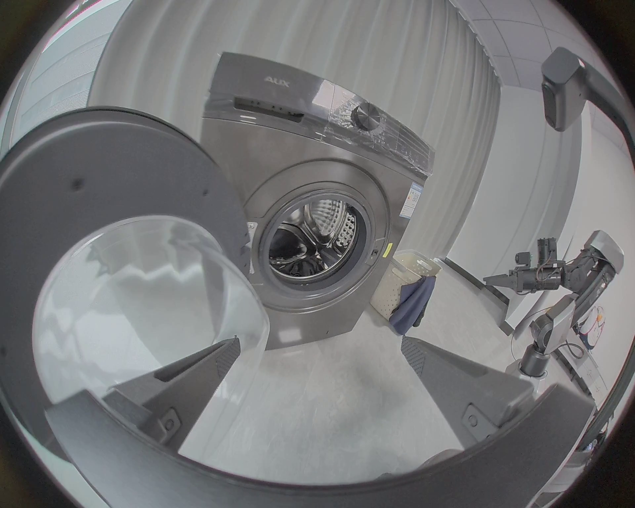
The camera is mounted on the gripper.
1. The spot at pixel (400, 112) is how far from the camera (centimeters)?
Estimated at 82.3 centimeters.
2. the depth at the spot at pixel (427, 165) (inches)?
About 16.3 inches.
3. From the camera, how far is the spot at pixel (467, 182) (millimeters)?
Roughly 1520 millimeters.
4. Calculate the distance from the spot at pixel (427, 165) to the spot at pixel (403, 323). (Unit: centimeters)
Best guess: 76.9 centimeters.
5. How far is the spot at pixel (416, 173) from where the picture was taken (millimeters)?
The camera is 425 millimeters from the spot at pixel (416, 173).
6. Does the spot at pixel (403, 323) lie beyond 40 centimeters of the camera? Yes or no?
Yes
